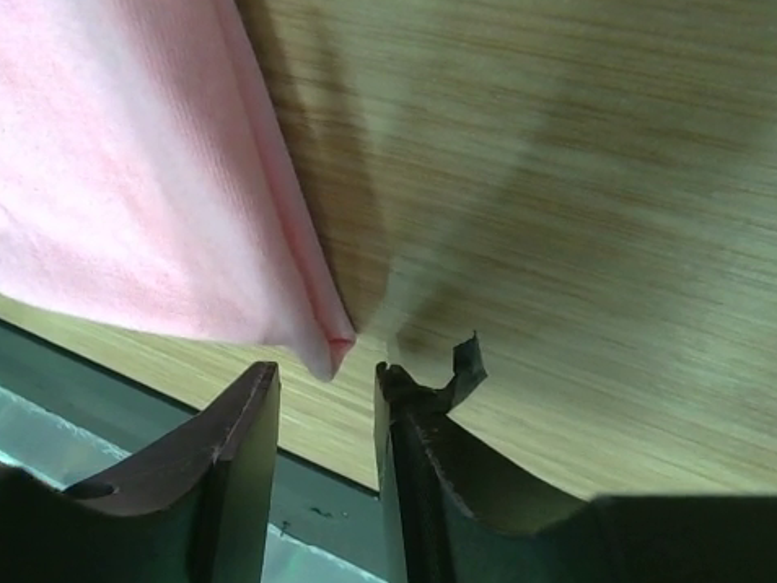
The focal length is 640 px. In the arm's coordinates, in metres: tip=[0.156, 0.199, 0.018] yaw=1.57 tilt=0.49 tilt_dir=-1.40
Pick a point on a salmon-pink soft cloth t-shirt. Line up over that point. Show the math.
Salmon-pink soft cloth t-shirt: at (43, 109)
Where the gripper would land: (325, 372)
Offset right in the image ≈ -0.060 m
Offset up in the image ≈ 0.055 m
Image right, in the arm's axes = (cos(yaw), sin(yaw)) = (cos(1.57), sin(1.57)) = (0.001, 1.000)
Image up, in the arm's axes = (-sin(yaw), cos(yaw)) = (-1.000, 0.001)
Move = offset right × image right + offset up × image up = -0.060 × (0.001, 1.000) + 0.055 × (-1.000, 0.001) = (-0.055, -0.060) m
Target = tip + move = (0.156, 0.199) + (-0.055, -0.060) = (0.101, 0.139) m
Distance to move = √((-0.055)² + (-0.060)²) = 0.081 m
Already lined up (within 0.02 m)? 0.081 ≥ 0.02, so no
